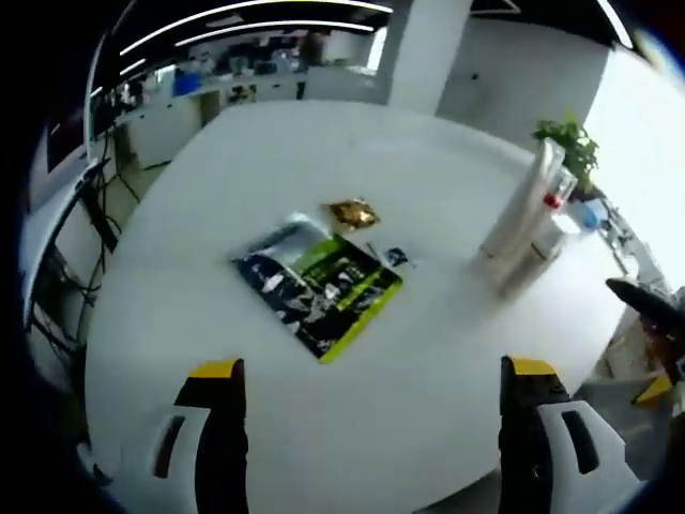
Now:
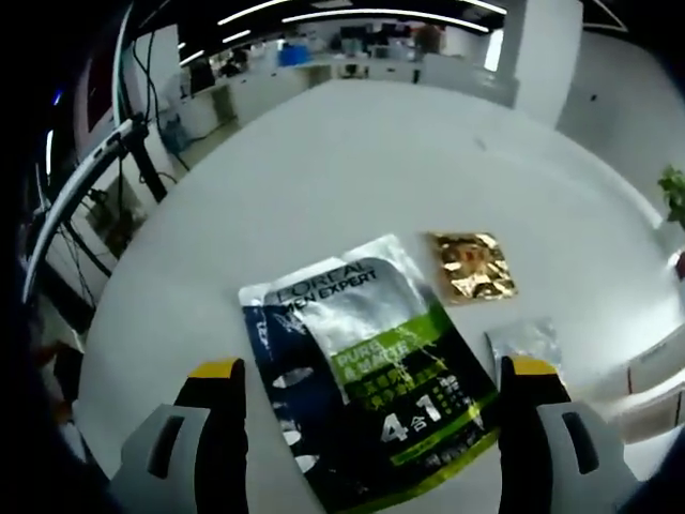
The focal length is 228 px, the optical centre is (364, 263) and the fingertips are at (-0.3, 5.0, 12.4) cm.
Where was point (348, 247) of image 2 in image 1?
[278, 219]
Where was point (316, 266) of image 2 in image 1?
[265, 231]
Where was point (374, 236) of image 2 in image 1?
[292, 211]
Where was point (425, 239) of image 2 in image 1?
[321, 207]
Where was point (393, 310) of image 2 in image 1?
[314, 240]
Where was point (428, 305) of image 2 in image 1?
[332, 236]
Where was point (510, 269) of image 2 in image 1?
[375, 212]
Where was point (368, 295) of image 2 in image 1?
[299, 237]
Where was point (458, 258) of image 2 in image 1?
[342, 212]
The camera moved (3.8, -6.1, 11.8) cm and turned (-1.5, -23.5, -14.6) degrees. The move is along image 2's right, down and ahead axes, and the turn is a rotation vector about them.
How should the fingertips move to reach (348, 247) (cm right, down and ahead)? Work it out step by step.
Same point in image 1: (278, 219)
Lens distortion: too large to triangulate
Estimated depth ≈ 16.6 cm
Right of the camera = (x - centre x) × depth / focal length = (348 - 364) × 16.6 / 228 = -1.2 cm
Down from the camera = (y - centre y) × depth / focal length = (247 - 263) × 16.6 / 228 = -1.2 cm
From the fingertips = (right, down, depth) - fingertips = (-1.2, -1.2, 16.6) - (-0.3, 5.0, 12.4) = (-0.9, -6.2, 4.2) cm
If I closed now, would that point be between the fingertips? no
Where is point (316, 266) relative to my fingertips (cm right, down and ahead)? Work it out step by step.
Same point in image 1: (265, 231)
Lens distortion: too large to triangulate
Estimated depth ≈ 15.5 cm
Right of the camera = (x - centre x) × depth / focal length = (316 - 364) × 15.5 / 228 = -3.3 cm
Down from the camera = (y - centre y) × depth / focal length = (266 - 263) × 15.5 / 228 = 0.2 cm
From the fingertips = (right, down, depth) - fingertips = (-3.3, 0.2, 15.5) - (-0.3, 5.0, 12.4) = (-3.0, -4.8, 3.1) cm
If I closed now, would that point be between the fingertips? no
